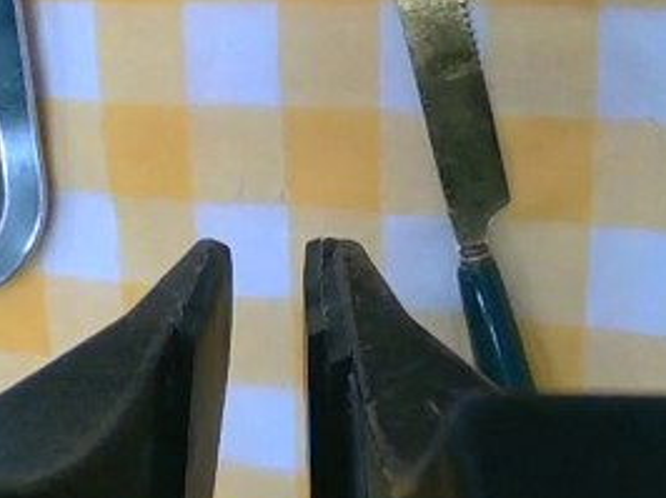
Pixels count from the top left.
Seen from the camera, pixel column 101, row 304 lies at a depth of 28.8 cm.
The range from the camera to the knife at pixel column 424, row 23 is 23.3 cm.
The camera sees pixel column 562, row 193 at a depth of 23.8 cm.
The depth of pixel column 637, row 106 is 22.5 cm.
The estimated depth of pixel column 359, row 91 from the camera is 24.3 cm.
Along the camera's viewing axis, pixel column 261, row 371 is 28.0 cm out.
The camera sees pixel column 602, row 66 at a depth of 22.4 cm.
